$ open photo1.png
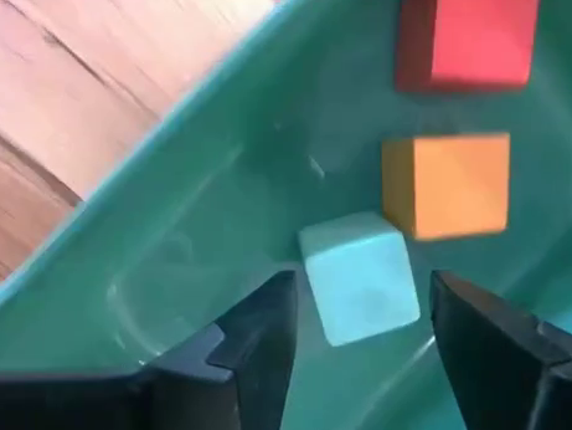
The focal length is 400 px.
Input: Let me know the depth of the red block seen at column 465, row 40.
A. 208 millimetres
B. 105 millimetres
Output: B. 105 millimetres
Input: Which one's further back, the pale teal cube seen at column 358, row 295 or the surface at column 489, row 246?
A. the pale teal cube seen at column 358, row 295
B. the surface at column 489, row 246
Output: B. the surface at column 489, row 246
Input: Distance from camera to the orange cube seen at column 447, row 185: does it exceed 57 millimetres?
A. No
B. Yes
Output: B. Yes
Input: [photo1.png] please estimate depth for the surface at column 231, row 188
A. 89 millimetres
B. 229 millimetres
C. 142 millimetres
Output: C. 142 millimetres
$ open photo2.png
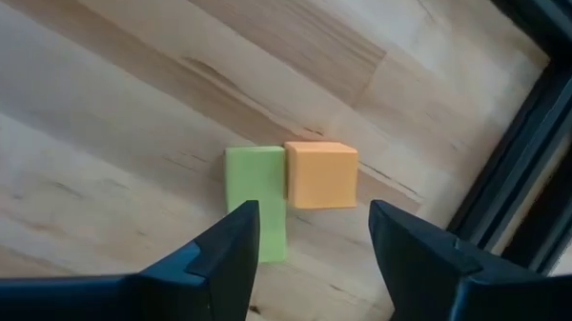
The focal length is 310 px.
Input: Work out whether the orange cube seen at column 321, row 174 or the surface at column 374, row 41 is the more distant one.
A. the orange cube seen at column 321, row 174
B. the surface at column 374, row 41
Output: B. the surface at column 374, row 41
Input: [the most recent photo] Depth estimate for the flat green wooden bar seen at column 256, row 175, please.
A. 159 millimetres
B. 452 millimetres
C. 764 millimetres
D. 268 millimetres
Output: A. 159 millimetres
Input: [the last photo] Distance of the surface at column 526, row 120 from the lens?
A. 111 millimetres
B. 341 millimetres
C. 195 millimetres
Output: C. 195 millimetres
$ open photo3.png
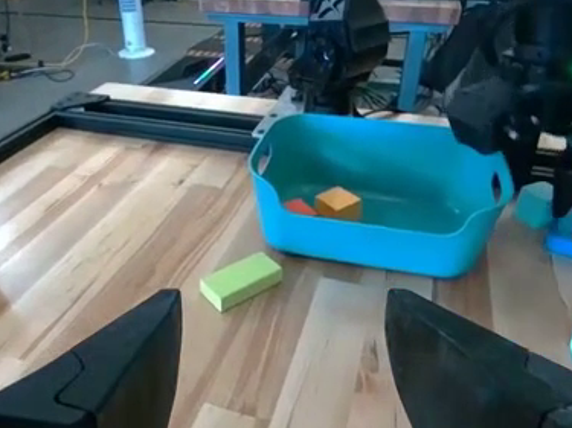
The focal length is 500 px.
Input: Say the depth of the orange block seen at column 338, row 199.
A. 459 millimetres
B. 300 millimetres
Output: A. 459 millimetres
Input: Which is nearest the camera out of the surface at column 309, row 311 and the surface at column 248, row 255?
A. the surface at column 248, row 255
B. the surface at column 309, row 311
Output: B. the surface at column 309, row 311
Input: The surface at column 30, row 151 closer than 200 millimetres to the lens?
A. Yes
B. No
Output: B. No
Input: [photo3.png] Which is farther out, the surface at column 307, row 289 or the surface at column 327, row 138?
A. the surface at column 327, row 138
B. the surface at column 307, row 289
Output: A. the surface at column 327, row 138
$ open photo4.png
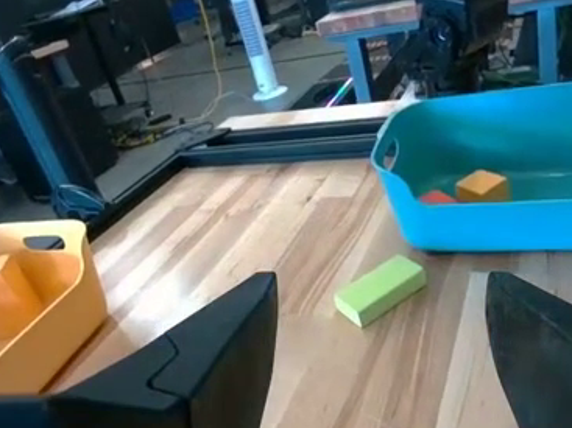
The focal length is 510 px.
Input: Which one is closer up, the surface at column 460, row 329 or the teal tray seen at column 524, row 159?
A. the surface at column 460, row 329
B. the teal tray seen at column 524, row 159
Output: A. the surface at column 460, row 329
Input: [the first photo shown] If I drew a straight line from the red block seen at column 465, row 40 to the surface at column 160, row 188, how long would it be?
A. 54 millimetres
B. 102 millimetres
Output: B. 102 millimetres
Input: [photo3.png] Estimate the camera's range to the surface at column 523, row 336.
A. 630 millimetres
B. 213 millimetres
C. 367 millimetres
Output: C. 367 millimetres
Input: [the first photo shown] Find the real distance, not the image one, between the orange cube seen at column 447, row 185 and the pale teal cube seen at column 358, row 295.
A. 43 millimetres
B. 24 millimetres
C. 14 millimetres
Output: A. 43 millimetres
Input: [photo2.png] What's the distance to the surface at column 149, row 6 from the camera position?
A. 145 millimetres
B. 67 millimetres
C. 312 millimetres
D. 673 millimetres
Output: A. 145 millimetres
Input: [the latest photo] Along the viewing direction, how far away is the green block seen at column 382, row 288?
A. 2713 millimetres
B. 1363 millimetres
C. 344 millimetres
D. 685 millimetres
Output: C. 344 millimetres
